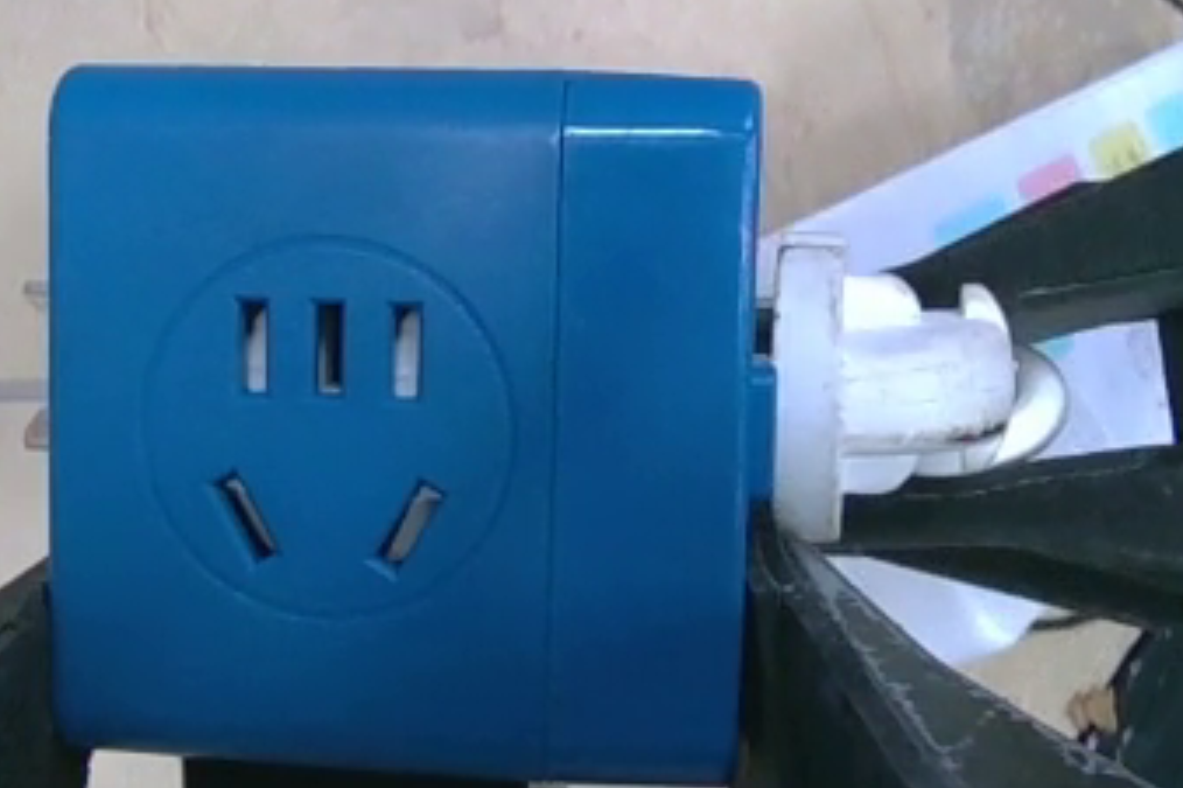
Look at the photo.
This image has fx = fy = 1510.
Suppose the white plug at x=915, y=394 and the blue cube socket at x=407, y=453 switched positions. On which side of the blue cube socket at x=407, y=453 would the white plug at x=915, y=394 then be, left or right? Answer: Left.
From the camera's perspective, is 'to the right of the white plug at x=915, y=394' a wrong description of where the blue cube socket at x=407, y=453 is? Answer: Yes.
